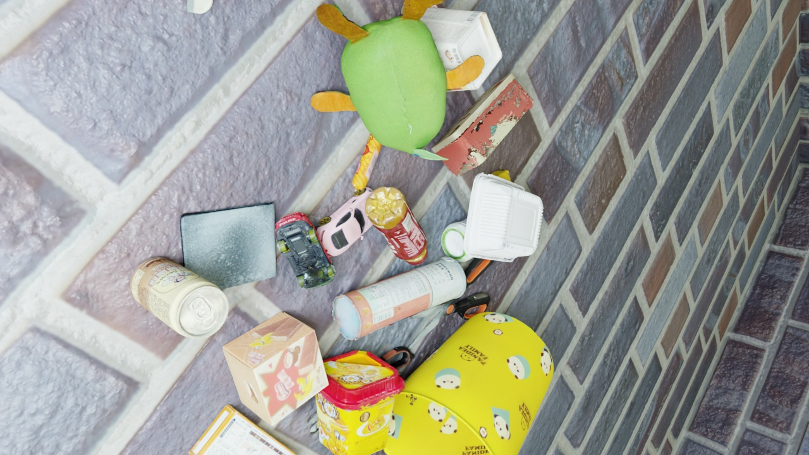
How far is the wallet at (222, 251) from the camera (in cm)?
69.8
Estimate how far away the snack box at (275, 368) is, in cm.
74.9
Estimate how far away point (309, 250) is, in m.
0.73
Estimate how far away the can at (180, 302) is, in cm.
60.8
